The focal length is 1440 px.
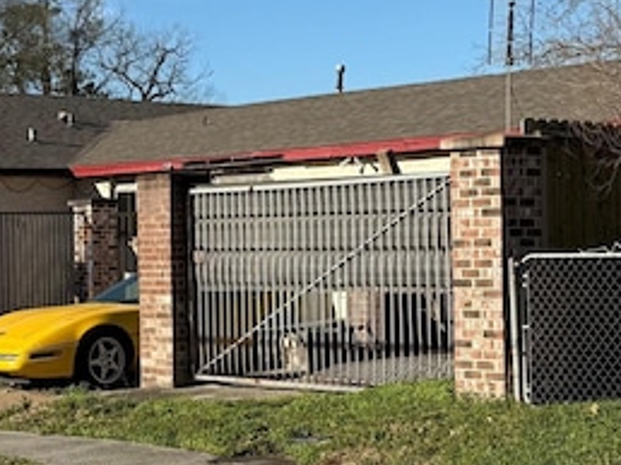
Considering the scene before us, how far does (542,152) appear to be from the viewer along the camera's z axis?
38.9 ft

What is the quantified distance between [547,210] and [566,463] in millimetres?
3310

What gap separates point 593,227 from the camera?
1245cm

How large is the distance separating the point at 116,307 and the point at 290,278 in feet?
8.41

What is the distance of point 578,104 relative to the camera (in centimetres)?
1971

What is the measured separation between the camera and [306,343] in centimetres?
1362

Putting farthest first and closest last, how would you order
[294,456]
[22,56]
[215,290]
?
[22,56] → [215,290] → [294,456]

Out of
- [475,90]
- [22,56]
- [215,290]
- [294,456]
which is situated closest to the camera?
[294,456]

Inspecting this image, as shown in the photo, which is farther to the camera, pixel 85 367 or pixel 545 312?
pixel 85 367

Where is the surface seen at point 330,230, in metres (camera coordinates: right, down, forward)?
(0.18, -0.02, 13.10)

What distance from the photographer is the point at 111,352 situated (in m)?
15.0

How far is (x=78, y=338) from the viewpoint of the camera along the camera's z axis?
14624 mm

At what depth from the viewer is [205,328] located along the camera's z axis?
14.4 metres

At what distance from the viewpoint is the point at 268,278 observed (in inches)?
539

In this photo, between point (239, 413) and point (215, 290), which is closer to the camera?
point (239, 413)

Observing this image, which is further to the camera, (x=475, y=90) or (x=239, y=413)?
(x=475, y=90)

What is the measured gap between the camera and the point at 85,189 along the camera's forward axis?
27.4 metres

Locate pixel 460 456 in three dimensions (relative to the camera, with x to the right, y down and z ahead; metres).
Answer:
(0.96, 1.45, 9.50)

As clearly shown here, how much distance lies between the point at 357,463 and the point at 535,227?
2914 mm

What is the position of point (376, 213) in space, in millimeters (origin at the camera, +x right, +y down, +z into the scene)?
(569, -168, 12706)

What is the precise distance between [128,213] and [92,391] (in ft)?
25.5

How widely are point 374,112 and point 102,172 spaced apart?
5381mm

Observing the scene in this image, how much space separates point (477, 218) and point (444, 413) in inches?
62.8
